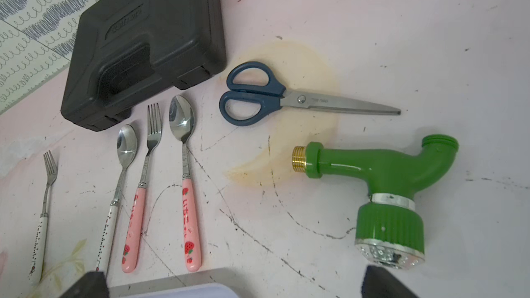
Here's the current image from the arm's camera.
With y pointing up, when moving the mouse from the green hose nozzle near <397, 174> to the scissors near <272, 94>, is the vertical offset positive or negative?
Positive
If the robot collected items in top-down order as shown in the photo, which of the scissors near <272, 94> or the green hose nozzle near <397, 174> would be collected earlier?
The scissors
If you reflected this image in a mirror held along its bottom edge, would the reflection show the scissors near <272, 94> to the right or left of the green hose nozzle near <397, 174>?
Left
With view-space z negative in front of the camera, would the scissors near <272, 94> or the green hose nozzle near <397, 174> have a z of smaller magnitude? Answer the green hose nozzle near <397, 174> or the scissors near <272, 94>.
The green hose nozzle
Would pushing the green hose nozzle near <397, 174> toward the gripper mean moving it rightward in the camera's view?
No
